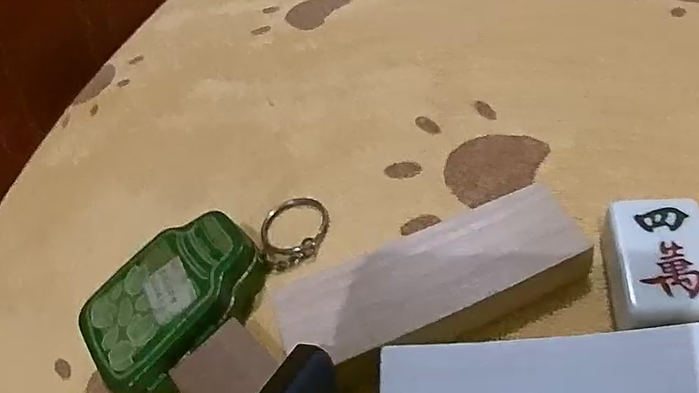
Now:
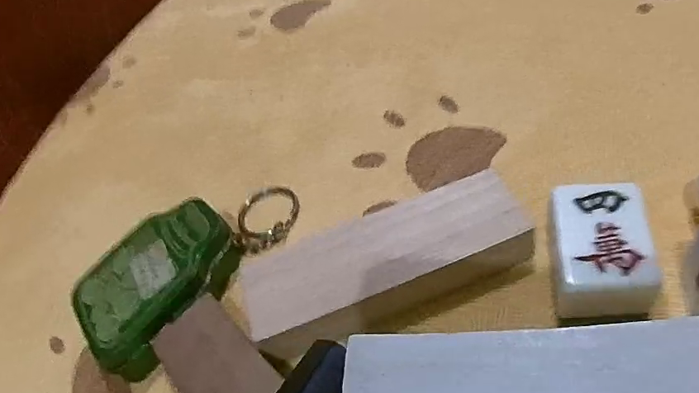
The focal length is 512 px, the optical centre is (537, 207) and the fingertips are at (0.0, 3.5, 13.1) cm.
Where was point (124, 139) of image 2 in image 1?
[132, 145]
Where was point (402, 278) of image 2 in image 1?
[459, 304]
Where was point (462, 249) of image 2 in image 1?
[518, 271]
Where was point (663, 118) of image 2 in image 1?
out of view
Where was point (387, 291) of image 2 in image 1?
[445, 318]
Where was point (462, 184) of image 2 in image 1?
[511, 199]
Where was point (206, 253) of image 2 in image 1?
[230, 273]
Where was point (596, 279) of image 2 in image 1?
[664, 302]
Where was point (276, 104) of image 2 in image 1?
[297, 107]
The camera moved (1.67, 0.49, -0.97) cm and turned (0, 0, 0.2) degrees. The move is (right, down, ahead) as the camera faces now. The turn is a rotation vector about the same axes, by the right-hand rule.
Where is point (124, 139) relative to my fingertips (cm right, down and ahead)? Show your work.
Same point in image 1: (132, 145)
Lens distortion: too large to triangulate
Estimated depth ≈ 19.8 cm
Right of the camera ≈ -21.3 cm
Down from the camera ≈ -3.5 cm
Offset = (right, down, depth) - fingertips = (-21.3, -3.5, 19.8) - (0.0, 3.5, 13.1) = (-21.3, -7.0, 6.7) cm
Between the fingers? no
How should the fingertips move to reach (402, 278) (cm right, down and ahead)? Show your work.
Same point in image 1: (459, 304)
Lens distortion: small
Without the rotation = (459, 304) rotated by (0, 0, -0.2) degrees = (459, 304)
Shift in x = 459 - 402 = 57 px
Pixels from centre = 459 - 537 = -78 px
Depth = (focal length × move right - pixels from centre × move ahead) / shift = (512 × 1.67 - (-78) × (-0.97)) / 57 = (855.04 - 75.66) / 57 = 779.38 / 57 = 13.7 cm
Right of the camera = (x - centre x) × depth / focal length = (402 - 537) × 13.7 / 512 = -3.6 cm
Down from the camera = (y - centre y) × depth / focal length = (278 - 207) × 13.7 / 512 = 1.9 cm
Offset = (right, down, depth) - fingertips = (-3.6, 1.9, 13.7) - (0.0, 3.5, 13.1) = (-3.6, -1.6, 0.6) cm
Between the fingers? maybe
